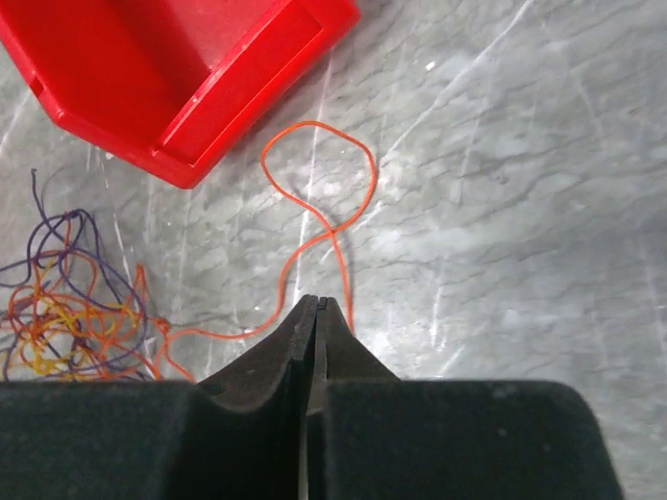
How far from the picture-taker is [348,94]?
8.62 inches

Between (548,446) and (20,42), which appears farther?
(20,42)

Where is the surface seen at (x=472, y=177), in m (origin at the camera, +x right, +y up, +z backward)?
(0.063, 0.033, -0.204)

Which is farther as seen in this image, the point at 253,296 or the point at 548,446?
the point at 253,296

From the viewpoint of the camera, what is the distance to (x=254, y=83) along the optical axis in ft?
0.645

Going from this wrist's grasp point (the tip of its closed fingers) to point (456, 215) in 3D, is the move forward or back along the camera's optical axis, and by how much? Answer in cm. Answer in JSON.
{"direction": "forward", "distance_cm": 6.0}

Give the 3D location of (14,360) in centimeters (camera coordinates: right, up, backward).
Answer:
(-25.5, -8.8, -35.7)

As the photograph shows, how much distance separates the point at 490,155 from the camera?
0.200 m

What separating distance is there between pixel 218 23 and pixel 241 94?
0.065 m

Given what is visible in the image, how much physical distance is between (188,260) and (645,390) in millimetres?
243

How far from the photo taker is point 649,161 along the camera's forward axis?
0.584ft

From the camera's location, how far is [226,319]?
27.0 centimetres

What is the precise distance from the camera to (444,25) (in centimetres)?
19.7

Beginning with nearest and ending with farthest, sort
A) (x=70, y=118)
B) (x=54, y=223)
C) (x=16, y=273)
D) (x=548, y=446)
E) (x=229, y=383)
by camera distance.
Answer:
1. (x=548, y=446)
2. (x=229, y=383)
3. (x=70, y=118)
4. (x=54, y=223)
5. (x=16, y=273)

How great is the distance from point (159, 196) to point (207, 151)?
0.074 m

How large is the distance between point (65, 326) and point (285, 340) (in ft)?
0.951

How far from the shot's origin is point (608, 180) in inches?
7.26

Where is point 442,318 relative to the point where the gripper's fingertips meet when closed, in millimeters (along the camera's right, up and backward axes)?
(59, -15, -72)

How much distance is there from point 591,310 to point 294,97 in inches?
6.76

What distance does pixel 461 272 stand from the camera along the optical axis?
21.4 centimetres

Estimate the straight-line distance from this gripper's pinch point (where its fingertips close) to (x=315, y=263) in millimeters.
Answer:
93

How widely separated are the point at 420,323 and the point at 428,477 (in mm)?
201

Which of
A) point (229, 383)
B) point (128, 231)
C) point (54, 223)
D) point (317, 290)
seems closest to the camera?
point (229, 383)

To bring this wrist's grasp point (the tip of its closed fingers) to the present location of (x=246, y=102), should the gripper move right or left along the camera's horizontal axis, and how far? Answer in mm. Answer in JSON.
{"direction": "left", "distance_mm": 34}

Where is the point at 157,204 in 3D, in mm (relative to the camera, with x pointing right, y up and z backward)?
(-107, 28, -275)

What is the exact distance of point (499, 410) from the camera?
0.104 feet

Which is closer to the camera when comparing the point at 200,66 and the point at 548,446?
the point at 548,446
